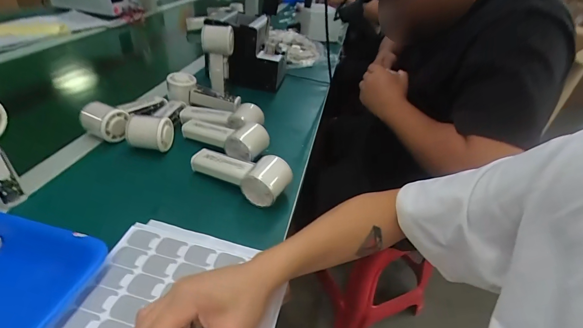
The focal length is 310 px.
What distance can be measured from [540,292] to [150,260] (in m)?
0.38

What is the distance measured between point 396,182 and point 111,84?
1.41 metres

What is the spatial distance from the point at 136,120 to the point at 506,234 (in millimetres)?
515

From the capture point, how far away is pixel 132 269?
1.137 feet

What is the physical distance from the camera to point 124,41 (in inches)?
50.86

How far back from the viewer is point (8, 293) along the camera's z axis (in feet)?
1.03

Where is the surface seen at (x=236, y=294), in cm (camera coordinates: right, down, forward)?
(-4.7, 11.4, 27.0)

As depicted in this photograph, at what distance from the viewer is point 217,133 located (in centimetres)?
53.9

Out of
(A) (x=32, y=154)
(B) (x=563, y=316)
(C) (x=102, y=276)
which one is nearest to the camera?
(B) (x=563, y=316)

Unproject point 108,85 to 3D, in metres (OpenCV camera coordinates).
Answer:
(-0.908, -0.388, 1.544)

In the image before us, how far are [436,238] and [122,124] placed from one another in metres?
0.51

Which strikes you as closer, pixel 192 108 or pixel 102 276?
pixel 102 276

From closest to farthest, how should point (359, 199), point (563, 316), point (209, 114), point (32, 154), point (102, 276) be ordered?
point (563, 316) → point (102, 276) → point (359, 199) → point (209, 114) → point (32, 154)

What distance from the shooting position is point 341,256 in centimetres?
36.4

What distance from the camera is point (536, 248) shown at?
261mm

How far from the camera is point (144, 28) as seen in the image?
1297mm

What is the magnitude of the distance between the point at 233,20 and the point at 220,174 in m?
0.55

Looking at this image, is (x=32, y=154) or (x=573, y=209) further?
(x=32, y=154)

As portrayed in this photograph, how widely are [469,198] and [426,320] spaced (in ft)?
3.10

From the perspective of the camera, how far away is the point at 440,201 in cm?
34.1

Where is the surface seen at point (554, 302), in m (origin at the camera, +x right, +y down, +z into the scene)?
(0.203, 0.107, 0.241)

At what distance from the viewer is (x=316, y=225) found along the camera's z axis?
0.36 meters

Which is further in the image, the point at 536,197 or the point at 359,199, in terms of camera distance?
the point at 359,199
